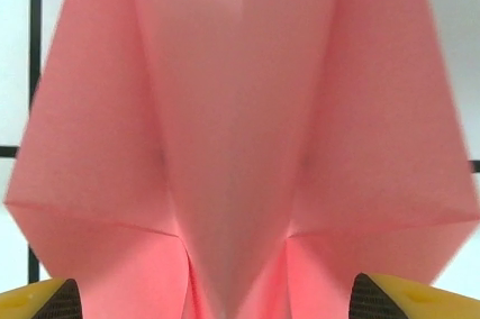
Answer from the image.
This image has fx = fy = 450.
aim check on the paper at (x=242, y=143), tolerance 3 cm yes
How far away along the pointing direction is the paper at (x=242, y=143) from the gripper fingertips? around 5.0 cm
